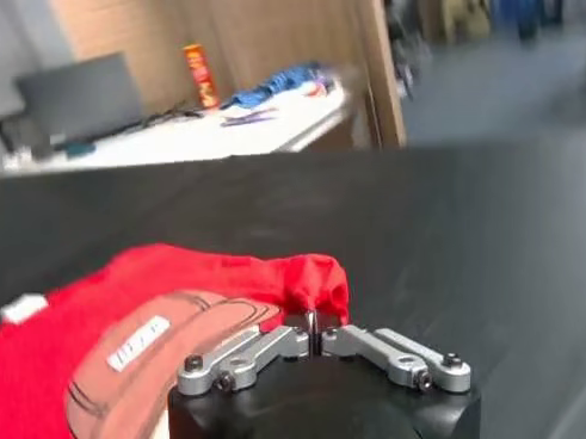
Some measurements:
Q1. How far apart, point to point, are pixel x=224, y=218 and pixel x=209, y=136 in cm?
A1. 54.3

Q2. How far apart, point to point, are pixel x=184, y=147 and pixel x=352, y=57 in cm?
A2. 49.5

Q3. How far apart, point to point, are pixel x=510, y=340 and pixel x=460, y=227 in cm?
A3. 10.5

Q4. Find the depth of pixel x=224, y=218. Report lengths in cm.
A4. 48.1

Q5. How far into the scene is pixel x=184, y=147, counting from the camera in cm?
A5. 100.0

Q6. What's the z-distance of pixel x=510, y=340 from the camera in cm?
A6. 19.9

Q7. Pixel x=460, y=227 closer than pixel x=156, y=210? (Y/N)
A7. Y

